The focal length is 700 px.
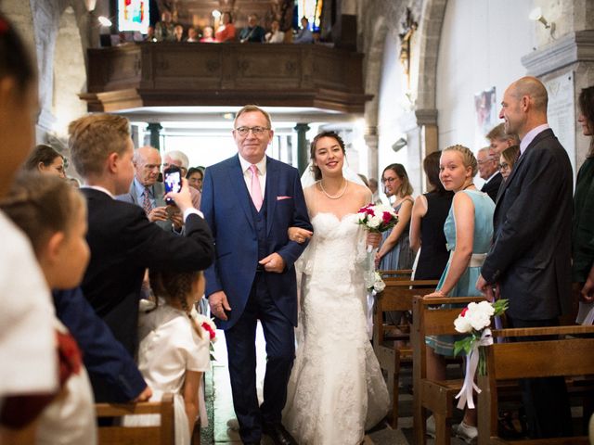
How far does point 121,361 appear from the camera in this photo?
6.84 ft

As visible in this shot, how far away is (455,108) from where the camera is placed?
1195cm

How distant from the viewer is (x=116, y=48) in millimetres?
15492

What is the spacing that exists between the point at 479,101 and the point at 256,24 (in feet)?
28.5

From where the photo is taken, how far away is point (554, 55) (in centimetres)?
738

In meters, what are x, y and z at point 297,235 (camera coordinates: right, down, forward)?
(0.00, 0.07, 4.19)

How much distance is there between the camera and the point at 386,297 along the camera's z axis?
5.05 m

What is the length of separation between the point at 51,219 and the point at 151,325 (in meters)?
1.33

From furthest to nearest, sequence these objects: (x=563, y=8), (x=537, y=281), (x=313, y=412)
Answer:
(x=563, y=8), (x=313, y=412), (x=537, y=281)

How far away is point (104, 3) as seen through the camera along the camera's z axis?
1664 cm

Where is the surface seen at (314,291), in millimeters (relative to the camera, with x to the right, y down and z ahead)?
(108, 437, 4449)

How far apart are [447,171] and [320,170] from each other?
0.84m

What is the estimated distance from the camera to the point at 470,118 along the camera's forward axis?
11.2 metres

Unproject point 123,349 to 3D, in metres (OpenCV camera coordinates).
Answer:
(-0.52, 0.38, 2.12)

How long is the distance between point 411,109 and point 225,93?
420 centimetres

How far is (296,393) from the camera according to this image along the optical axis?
14.3 feet

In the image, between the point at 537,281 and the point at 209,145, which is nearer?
the point at 537,281

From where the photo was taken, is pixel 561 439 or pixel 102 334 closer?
pixel 102 334

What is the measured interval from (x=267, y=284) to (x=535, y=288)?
1488 millimetres

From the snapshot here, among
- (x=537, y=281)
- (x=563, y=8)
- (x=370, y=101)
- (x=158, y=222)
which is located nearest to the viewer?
(x=537, y=281)

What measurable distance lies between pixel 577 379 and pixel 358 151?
1378cm

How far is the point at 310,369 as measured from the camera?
4.34m

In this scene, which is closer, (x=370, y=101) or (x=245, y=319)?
(x=245, y=319)
